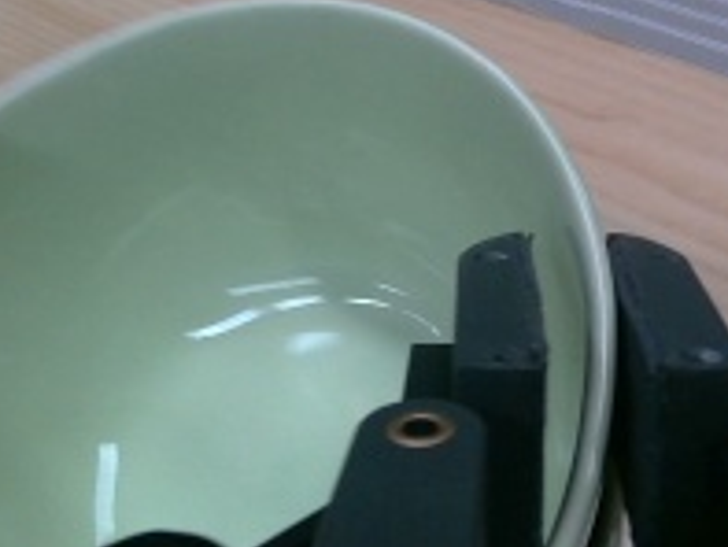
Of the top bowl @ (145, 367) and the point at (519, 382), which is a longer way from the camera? the top bowl @ (145, 367)
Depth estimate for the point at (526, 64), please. approximately 28 cm
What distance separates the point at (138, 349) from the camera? approximately 16 cm
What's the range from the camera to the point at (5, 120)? approximately 12 cm
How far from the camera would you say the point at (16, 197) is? approximately 13 cm
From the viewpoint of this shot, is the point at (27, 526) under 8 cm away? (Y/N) N
